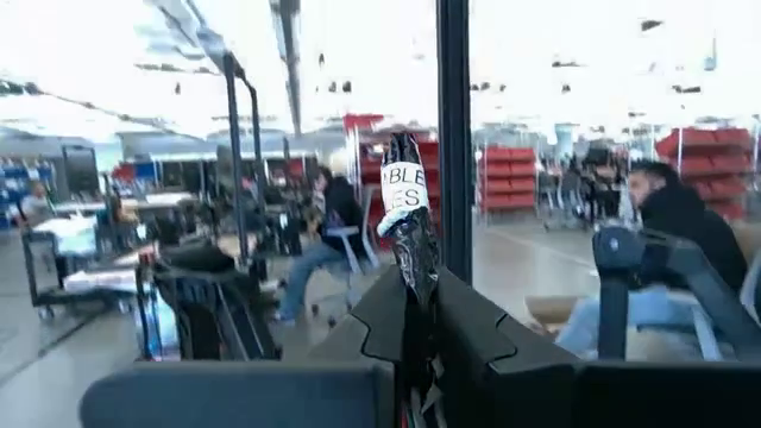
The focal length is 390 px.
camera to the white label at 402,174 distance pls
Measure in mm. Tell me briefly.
The distance between the lens and the white label at 402,174 is 92 mm.
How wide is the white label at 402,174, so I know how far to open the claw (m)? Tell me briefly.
A grasp on the white label at 402,174 requires a jaw opening of about 0.010 m.
